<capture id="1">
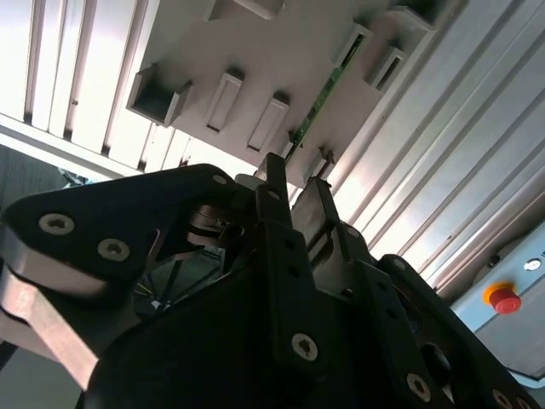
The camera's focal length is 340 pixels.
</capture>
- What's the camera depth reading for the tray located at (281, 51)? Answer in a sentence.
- Measured from the camera, the tray located at (281, 51) is 29.2 cm away.
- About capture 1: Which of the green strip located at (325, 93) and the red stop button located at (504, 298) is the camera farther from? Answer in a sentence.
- Comparing the red stop button located at (504, 298) and the green strip located at (325, 93), the more distant object is the red stop button.
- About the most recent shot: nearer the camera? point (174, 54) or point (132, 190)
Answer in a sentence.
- Of point (174, 54) and point (132, 190), the lower depth value goes to point (132, 190).
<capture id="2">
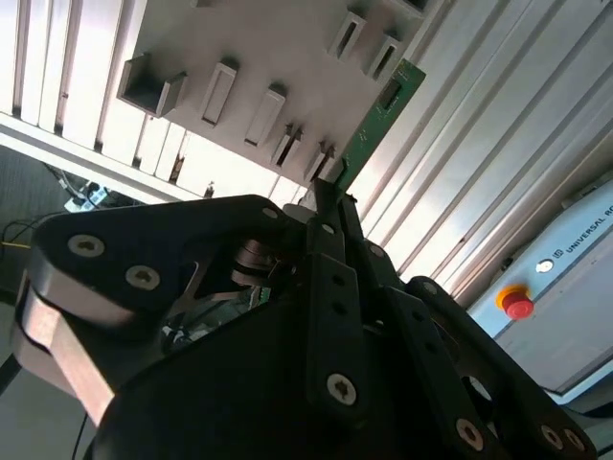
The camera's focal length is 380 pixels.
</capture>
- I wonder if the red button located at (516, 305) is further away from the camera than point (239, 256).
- yep
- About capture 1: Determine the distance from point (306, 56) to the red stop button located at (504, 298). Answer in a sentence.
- Point (306, 56) and the red stop button located at (504, 298) sit about 33.5 cm from each other.
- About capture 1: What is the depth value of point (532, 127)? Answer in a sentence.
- The distance between the lens and point (532, 127) is 32.5 cm.
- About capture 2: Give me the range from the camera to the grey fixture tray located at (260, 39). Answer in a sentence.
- The scene depth at the grey fixture tray located at (260, 39) is 32.0 cm.
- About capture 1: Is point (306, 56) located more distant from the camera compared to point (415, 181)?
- nope
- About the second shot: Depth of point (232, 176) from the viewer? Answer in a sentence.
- The z-distance from the camera to point (232, 176) is 39.6 cm.
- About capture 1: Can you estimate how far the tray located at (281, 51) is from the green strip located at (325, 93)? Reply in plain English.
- Straight-line distance, the green strip located at (325, 93) to the tray located at (281, 51): 5.3 cm.
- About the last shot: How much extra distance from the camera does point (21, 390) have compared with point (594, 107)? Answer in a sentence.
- Depth-wise, point (21, 390) exceeds point (594, 107) by 108.1 cm.
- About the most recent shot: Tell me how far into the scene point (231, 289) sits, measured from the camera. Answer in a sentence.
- The range from the camera to point (231, 289) is 11.2 cm.
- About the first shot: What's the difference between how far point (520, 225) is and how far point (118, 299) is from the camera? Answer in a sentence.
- The front-to-back separation from point (118, 299) back to point (520, 225) is 31.3 cm.
